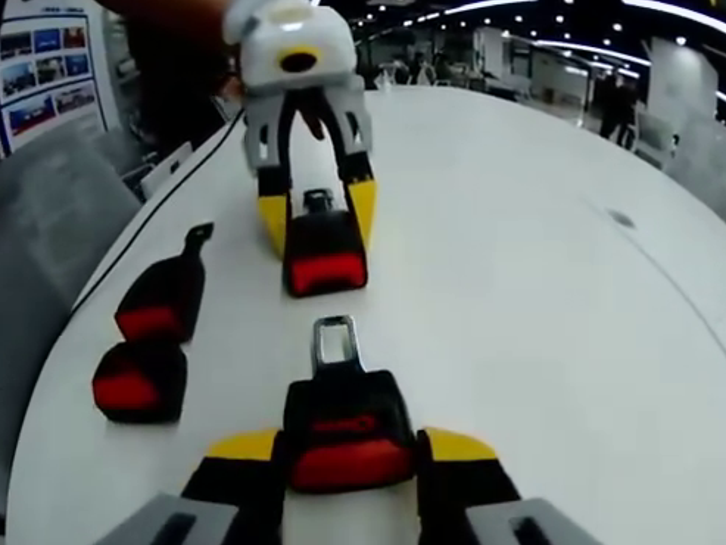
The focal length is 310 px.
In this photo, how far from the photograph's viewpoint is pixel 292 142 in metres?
0.527

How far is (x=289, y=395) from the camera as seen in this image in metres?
0.118

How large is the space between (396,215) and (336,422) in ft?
0.676

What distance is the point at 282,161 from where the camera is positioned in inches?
8.25

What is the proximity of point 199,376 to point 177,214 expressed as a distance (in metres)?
0.254

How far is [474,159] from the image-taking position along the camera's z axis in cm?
40.8

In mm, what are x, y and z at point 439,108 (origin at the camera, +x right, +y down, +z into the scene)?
(230, -483, 804)

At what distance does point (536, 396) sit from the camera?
132 millimetres

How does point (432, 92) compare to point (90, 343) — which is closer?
point (90, 343)

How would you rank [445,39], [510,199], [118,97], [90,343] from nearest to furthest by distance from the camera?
1. [90,343]
2. [510,199]
3. [118,97]
4. [445,39]

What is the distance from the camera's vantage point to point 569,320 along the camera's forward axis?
0.560 ft

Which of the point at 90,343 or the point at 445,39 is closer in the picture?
the point at 90,343

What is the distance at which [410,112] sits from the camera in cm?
72.8

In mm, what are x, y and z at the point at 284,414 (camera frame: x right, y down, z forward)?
(-30, 56, 111)

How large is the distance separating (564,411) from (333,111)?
9.44 inches

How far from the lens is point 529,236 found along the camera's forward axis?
9.74 inches

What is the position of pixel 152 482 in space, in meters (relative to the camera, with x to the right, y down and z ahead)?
(-0.100, 0.100, 0.098)

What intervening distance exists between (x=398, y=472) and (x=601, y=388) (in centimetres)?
12.9

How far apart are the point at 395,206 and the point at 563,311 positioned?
17.7 centimetres

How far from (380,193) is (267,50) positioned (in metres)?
0.193

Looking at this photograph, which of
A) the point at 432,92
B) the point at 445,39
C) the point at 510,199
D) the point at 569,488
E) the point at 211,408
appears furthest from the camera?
the point at 445,39

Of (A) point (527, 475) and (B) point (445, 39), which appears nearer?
(A) point (527, 475)

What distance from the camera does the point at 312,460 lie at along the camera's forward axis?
0.092 meters
